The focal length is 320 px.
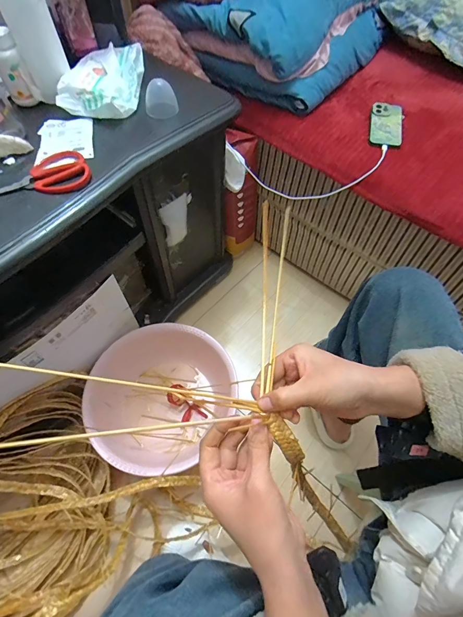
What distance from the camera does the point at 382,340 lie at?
509 mm

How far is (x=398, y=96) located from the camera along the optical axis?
33.76 inches

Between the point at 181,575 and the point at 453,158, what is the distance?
95.1 cm

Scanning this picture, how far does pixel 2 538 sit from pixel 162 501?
335 millimetres

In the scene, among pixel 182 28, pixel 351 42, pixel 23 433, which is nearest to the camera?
pixel 23 433

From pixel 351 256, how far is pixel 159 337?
22.98 inches

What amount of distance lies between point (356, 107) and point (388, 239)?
0.35m

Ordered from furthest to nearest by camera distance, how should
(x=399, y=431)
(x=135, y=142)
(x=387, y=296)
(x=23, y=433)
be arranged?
(x=23, y=433)
(x=135, y=142)
(x=387, y=296)
(x=399, y=431)

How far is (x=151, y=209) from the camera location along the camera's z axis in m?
0.67

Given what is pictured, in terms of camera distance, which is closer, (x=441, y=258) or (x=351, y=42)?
(x=441, y=258)

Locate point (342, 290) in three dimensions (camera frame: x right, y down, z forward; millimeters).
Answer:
(359, -60, 1028)

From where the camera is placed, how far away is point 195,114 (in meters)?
0.61

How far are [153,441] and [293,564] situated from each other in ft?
1.97

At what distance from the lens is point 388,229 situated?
761mm

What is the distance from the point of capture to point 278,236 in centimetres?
105.2

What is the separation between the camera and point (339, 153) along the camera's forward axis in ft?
2.43

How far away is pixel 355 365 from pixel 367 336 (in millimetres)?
213

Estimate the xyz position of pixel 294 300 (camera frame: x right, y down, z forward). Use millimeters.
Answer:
(204, -26, 1029)

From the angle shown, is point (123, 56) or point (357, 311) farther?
point (123, 56)

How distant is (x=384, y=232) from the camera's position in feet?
2.55

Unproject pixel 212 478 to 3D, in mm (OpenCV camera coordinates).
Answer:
(-18, 162, 303)

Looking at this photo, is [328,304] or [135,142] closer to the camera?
[135,142]

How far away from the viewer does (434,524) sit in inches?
12.86
